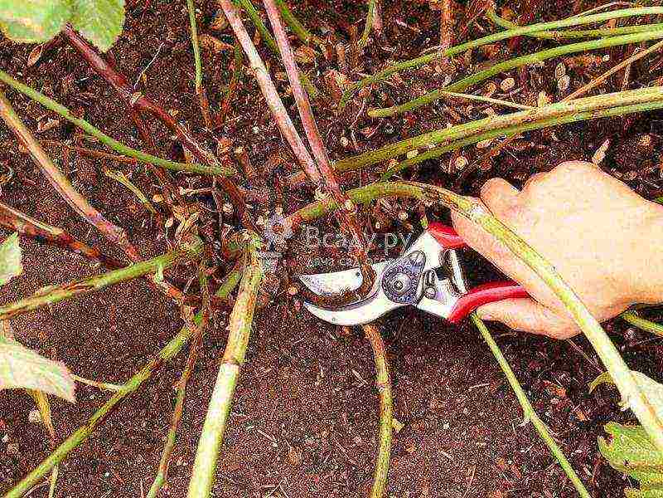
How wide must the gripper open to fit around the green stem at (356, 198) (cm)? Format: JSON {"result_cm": 1.0}
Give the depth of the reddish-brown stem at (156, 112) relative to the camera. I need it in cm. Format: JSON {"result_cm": 57.3}
